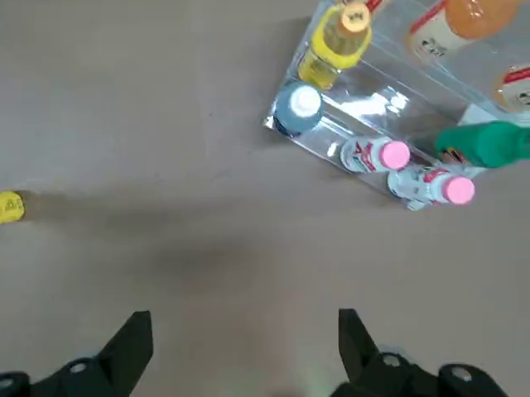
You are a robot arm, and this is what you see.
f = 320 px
Check the wrist cam and decide if the hand goes up or down to aim at the small yellow bottle at (x=341, y=39). Use a full sentence. Seen from the hand camera, aiming at the small yellow bottle at (x=341, y=39) calls for a shift up.
Estimate the gripper-frame move that brings the fingertips to the green bottle at (x=495, y=144). Use a full sentence. Seen from the gripper's frame, the fingertips reach the green bottle at (x=495, y=144) by moving 0.305 m right, 0.096 m up and 0.270 m forward.
What is the separation between the fingertips and the orange cap at (x=354, y=21)? Use a full sentence. Measured from the fingertips, the orange cap at (x=354, y=21) is 0.295 m away.
how much to nudge the hand left or right for the small yellow bottle at (x=341, y=39)
Use a full sentence. Centering the tool tip on the small yellow bottle at (x=341, y=39) calls for a sideways translation of 0.087 m right.
Along the direction of approach, how far does the small yellow bottle at (x=341, y=39) lie ahead of the tips? Use a full sentence. Ignoring sideways offset, the small yellow bottle at (x=341, y=39) is ahead of the fingertips along the tool axis by 0.204 m.
